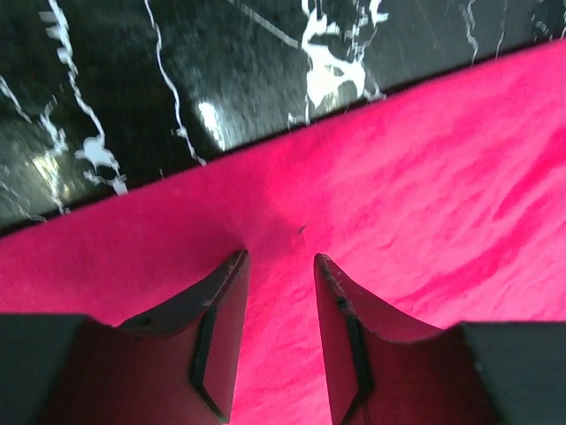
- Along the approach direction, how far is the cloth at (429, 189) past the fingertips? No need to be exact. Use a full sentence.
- The gripper's remaining advance to be level with the cloth at (429, 189) is 2 inches.
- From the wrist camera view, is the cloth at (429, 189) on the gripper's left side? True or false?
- False
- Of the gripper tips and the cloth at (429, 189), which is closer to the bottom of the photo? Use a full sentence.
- The gripper tips are closer to the bottom edge than the cloth at (429, 189).
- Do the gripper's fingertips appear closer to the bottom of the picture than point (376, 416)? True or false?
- False.
